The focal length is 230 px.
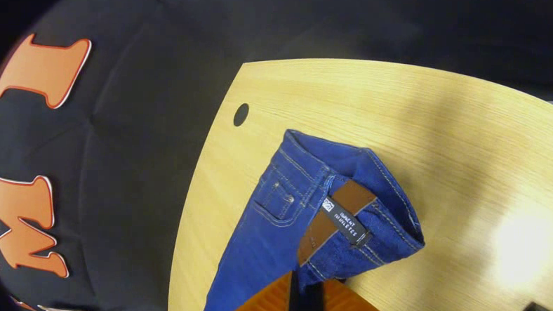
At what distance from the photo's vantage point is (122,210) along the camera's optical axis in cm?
44.2

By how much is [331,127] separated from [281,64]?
22.8cm

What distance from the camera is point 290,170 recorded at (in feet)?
0.92

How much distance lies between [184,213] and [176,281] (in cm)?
27.3

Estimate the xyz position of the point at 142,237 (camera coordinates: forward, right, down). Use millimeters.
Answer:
(499, -379, 237)

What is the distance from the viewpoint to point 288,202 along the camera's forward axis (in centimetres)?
26.7

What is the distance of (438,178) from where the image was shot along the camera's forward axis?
0.15 metres

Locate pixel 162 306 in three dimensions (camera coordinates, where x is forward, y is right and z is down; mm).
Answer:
(590, -468, 623)

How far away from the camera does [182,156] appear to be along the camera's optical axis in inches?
21.31

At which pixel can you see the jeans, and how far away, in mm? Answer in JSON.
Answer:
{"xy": [300, 203], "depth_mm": 251}

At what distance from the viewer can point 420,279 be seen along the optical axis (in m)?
0.13

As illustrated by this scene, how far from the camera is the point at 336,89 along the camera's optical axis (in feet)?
0.89

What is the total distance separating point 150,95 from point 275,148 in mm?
324

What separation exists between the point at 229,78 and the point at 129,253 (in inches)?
23.85

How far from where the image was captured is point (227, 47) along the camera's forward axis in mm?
509

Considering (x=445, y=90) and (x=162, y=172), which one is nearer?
(x=445, y=90)

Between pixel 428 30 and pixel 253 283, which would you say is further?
pixel 428 30

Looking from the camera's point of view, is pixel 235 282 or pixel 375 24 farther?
pixel 375 24
